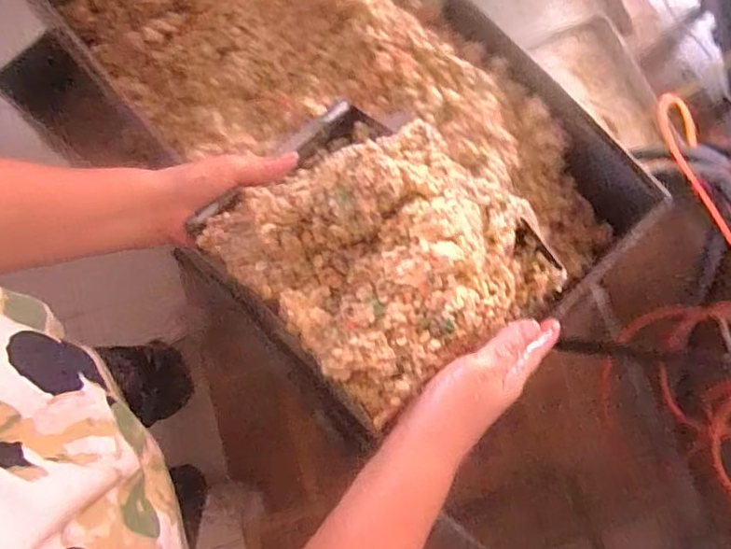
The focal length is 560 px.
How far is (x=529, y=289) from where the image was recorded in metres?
0.484

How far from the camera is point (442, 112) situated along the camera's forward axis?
708 millimetres

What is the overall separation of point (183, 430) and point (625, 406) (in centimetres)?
89.7

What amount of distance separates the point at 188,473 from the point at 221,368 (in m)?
0.237

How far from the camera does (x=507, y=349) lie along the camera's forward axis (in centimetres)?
39.4

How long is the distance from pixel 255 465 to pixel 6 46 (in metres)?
0.920

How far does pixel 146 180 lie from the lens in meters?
0.461

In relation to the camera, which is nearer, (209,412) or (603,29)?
(209,412)

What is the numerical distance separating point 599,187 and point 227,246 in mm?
519

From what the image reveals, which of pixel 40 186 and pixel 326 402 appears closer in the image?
pixel 40 186

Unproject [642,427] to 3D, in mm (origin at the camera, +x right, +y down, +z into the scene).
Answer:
(455, 250, 911)

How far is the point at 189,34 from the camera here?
750 mm

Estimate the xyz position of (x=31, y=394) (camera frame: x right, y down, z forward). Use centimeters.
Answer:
(-18.0, 6.4, 29.9)

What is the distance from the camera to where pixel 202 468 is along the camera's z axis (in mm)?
1223

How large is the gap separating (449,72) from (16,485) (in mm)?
649

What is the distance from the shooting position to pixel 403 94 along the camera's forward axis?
28.04 inches

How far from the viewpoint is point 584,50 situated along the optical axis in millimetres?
1767

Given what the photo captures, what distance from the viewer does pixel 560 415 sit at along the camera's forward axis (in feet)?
3.219

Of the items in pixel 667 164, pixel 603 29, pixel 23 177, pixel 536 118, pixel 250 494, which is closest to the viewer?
pixel 23 177

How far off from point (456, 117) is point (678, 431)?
0.612 meters

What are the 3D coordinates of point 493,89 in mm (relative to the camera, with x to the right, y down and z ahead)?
(166, -240, 720)

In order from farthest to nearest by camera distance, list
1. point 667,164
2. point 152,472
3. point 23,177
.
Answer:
1. point 667,164
2. point 23,177
3. point 152,472
